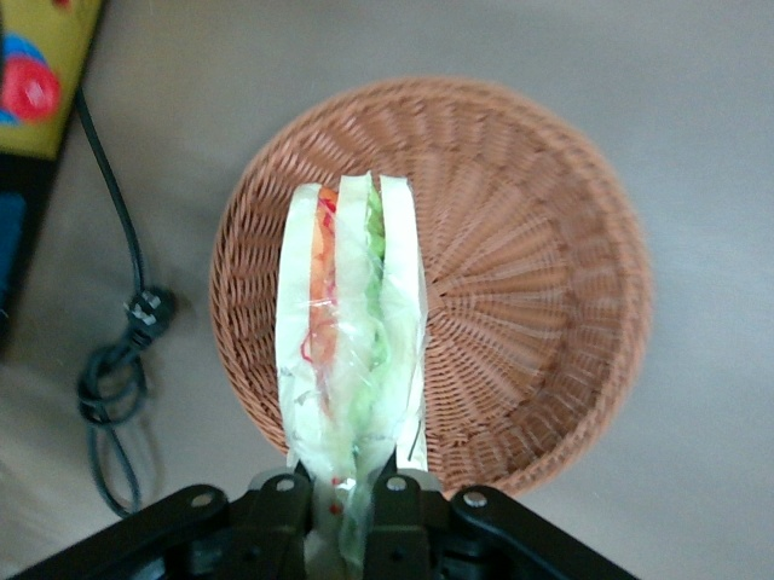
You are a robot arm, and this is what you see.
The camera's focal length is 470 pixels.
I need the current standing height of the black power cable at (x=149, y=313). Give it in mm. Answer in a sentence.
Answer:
As it sits, the black power cable at (x=149, y=313) is 30 mm tall.
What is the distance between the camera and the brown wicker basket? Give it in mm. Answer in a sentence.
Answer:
From where the picture was taken, the brown wicker basket is about 331 mm away.
